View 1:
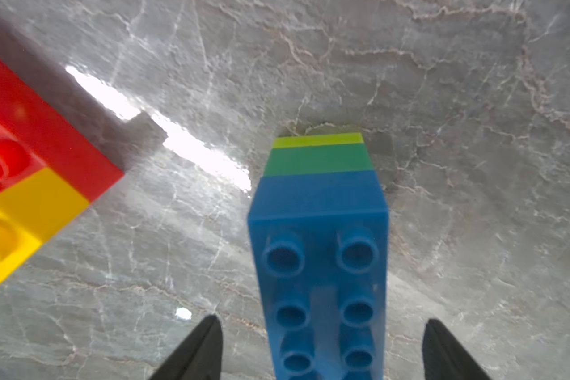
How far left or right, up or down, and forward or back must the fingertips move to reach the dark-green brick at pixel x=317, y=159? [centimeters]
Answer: The dark-green brick at pixel x=317, y=159 is 0 centimetres left, 5 centimetres up and 2 centimetres forward.
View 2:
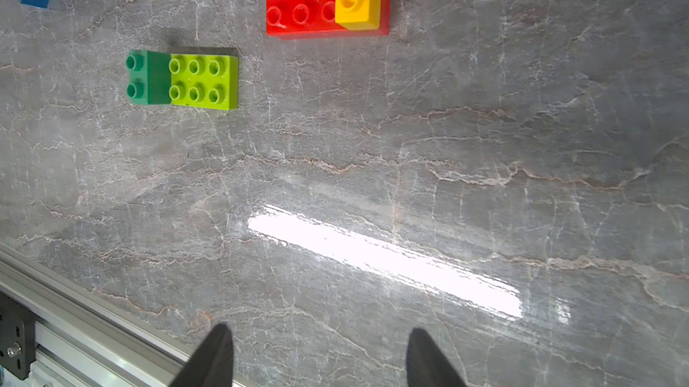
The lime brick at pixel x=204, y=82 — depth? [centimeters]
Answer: 22 centimetres, roughly.
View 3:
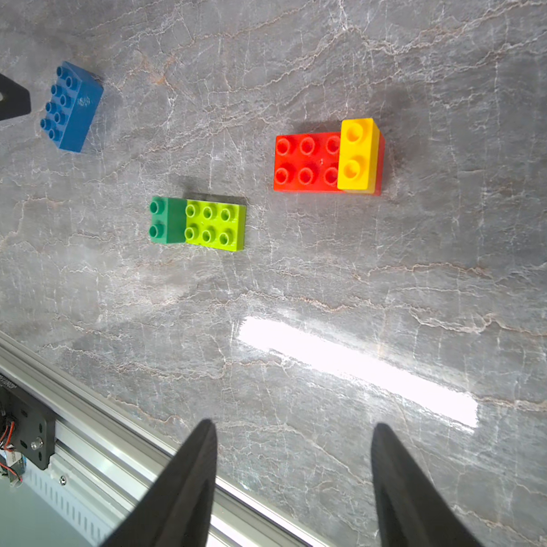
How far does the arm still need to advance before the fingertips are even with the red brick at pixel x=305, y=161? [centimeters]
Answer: About 13 centimetres, forward only.
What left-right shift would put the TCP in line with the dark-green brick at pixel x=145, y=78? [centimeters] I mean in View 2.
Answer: Around 11 centimetres left.
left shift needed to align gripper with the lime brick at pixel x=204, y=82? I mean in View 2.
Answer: yes
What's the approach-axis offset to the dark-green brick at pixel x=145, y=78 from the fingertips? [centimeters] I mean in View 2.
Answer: The dark-green brick at pixel x=145, y=78: 15 centimetres.
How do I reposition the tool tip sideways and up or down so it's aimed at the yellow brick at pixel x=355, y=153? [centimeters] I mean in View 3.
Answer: 3 centimetres right and 7 centimetres up should do it.
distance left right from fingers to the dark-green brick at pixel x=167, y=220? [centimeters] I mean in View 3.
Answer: Roughly 9 centimetres left.
